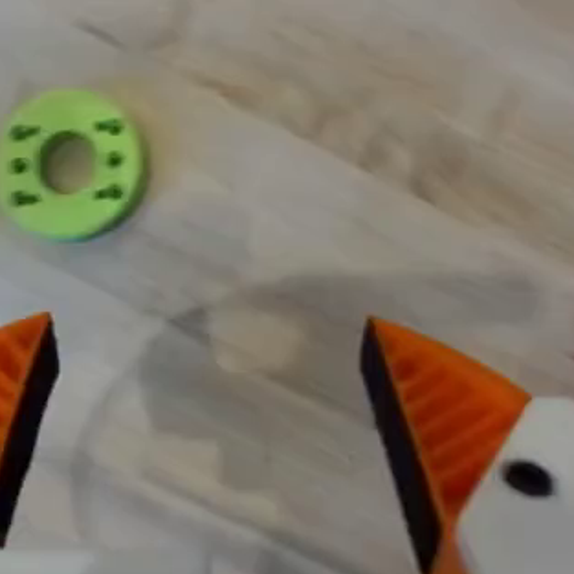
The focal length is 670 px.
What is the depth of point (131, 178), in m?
0.40
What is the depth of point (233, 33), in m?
0.41
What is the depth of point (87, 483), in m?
0.42
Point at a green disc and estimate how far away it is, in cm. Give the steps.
Position in the image: (66, 112)
Edges: (69, 90), (69, 239)
Span in the image = 239 − 90 = 149 px
Physical span ≈ 8.9 cm
Depth = focal length × physical span / span in the image = 670 × 8.9 / 149 = 40.0 cm
